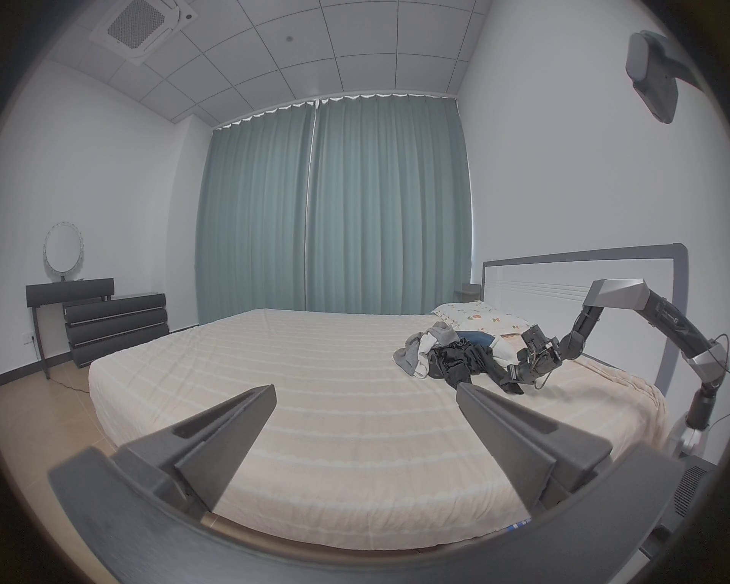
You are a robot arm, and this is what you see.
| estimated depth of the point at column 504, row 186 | 1.17 metres |
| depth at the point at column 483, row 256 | 1.59 metres |
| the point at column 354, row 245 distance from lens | 1.94 metres |
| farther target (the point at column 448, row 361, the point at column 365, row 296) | the point at column 365, row 296 |
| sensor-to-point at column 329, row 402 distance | 0.47 metres |
